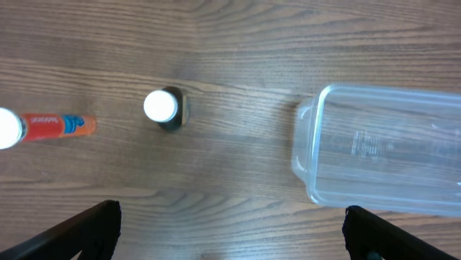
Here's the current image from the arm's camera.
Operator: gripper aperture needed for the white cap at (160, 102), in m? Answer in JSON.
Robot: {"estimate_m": 0.031}
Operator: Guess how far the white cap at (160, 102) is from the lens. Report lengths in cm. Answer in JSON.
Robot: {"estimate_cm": 22.4}
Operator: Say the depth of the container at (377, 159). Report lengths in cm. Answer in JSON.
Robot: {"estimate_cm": 35.2}
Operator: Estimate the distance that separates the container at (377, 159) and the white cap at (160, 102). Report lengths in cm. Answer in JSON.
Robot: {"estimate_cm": 32.4}
